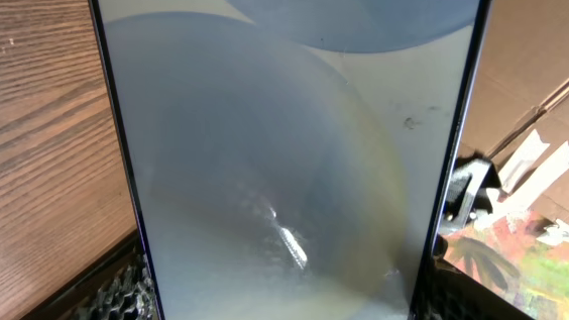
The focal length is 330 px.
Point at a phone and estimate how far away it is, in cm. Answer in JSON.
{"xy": [290, 73], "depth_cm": 6.7}
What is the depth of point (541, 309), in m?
1.004
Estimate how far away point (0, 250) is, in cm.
18.9
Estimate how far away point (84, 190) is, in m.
0.221
